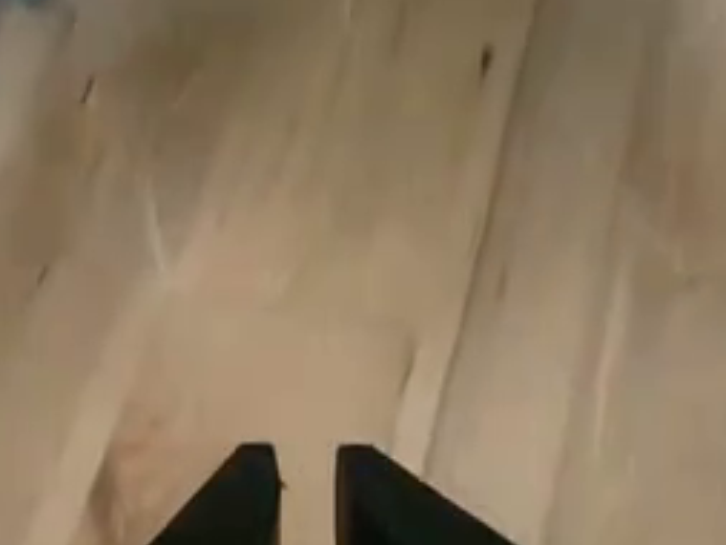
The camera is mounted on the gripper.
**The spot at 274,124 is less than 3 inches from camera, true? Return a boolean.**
False

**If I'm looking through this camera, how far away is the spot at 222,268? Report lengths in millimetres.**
Around 171 millimetres.

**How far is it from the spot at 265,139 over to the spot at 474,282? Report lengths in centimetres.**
Around 5.2 centimetres.

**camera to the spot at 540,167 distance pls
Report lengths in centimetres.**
Around 17.4 centimetres.

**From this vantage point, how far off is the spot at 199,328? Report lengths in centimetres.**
Around 16.5 centimetres.

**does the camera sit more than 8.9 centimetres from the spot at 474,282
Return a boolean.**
True

